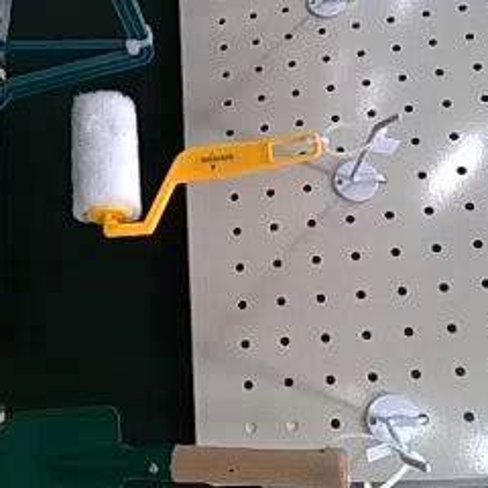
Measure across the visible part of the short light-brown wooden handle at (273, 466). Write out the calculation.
Actual size ≈ 8.7 cm
Edges: (171, 465), (346, 468)
Size in the image = √((346 − 171)² + (468 − 465)²) = 175 px
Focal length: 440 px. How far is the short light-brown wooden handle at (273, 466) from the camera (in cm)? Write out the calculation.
Distance from the camera = focal length × actual size / size in the image = 440 × 8.7 / 175 = 21.9 cm
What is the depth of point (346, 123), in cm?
35.5
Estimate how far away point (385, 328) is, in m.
0.311
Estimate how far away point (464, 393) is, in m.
0.292
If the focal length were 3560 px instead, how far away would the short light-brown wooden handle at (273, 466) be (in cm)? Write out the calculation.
Distance from the camera = focal length × actual size / size in the image = 3560 × 8.7 / 175 = 177.0 cm
